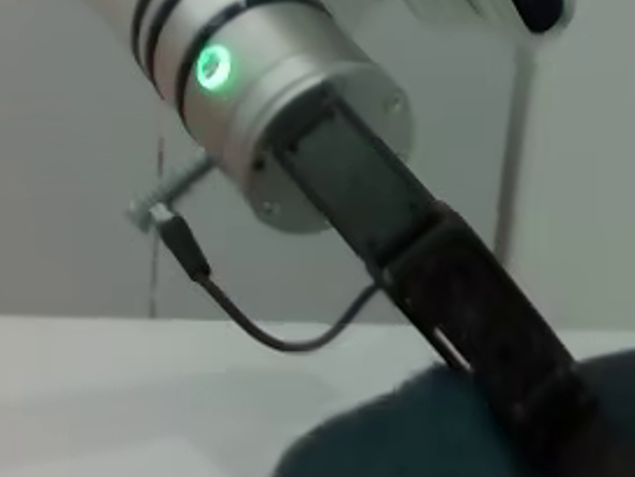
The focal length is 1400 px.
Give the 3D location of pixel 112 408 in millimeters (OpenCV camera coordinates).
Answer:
(-99, 82, 697)

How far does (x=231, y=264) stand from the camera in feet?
4.898

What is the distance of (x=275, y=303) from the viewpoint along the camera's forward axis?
1.506 meters

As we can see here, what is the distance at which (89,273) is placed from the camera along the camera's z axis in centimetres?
151.0

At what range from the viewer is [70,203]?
1.482 m

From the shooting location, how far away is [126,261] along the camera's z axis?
59.20 inches

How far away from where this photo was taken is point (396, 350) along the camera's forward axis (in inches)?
31.18

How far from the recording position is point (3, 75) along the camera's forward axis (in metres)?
1.431

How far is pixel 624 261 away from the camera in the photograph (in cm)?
113.0

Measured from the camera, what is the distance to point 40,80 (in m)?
1.433

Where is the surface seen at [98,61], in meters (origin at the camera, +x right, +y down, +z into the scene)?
(-0.218, -0.178, 1.424)
